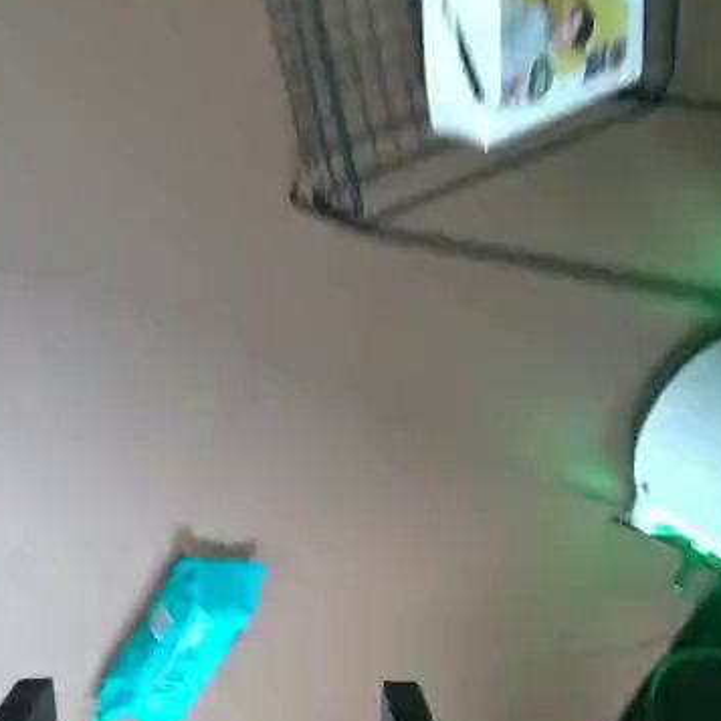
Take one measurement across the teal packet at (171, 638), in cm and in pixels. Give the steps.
Physical span ≈ 5.2 cm
Endpoints: (141, 620), (219, 667)
Apparent span = √((219 − 141)² + (667 − 620)²) = 91 px
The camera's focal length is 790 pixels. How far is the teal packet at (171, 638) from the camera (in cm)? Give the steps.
Distance = focal length × physical span / apparent span = 790 × 5.2 / 91 = 45.1 cm
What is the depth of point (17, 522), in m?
0.397
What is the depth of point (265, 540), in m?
0.470
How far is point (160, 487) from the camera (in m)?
0.423
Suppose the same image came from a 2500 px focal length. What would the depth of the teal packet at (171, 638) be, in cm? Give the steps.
Distance = focal length × physical span / apparent span = 2500 × 5.2 / 91 = 142.9 cm
